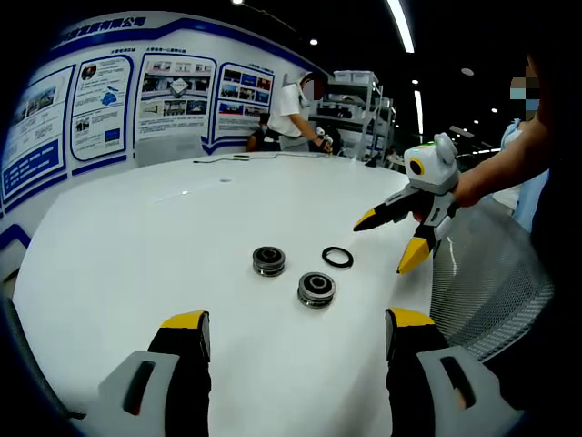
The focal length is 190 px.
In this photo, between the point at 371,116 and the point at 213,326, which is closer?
the point at 213,326

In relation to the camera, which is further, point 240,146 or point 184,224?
point 240,146

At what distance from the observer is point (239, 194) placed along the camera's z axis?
0.48 m

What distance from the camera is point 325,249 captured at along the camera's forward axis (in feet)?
0.96

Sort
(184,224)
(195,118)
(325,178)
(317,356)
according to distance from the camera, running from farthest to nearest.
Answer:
1. (195,118)
2. (325,178)
3. (184,224)
4. (317,356)

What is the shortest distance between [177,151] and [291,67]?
2707 mm

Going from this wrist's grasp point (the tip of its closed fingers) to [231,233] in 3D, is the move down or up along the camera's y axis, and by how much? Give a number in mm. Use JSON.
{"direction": "up", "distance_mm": 41}

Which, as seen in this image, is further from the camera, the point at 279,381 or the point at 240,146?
the point at 240,146

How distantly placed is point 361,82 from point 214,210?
2696 mm

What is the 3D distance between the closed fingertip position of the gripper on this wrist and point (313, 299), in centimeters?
7.7

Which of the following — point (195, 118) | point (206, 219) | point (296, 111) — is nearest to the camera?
point (206, 219)

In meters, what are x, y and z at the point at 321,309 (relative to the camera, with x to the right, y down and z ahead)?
(0.029, 0.093, 0.191)

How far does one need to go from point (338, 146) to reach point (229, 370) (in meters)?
2.64

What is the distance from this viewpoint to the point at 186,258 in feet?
0.77

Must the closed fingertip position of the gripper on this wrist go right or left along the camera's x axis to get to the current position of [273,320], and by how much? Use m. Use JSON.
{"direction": "left", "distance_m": 0.025}

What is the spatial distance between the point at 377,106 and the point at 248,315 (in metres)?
3.23

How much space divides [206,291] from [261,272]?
7.1 centimetres

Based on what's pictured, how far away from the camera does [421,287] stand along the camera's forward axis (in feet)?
0.75

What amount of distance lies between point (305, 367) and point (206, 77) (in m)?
2.58

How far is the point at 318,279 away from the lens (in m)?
0.21

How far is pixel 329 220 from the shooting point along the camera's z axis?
397 mm

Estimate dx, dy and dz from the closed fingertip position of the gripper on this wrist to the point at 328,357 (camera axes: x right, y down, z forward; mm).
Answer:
(27, 61, 24)

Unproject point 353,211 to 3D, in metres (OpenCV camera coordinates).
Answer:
(0.146, -0.029, 0.464)

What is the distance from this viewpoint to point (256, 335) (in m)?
0.15

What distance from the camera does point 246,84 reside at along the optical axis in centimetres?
206.9

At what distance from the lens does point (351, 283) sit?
23.3 centimetres

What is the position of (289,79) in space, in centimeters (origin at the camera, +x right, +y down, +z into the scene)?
(-8.4, -238.9, 256.9)
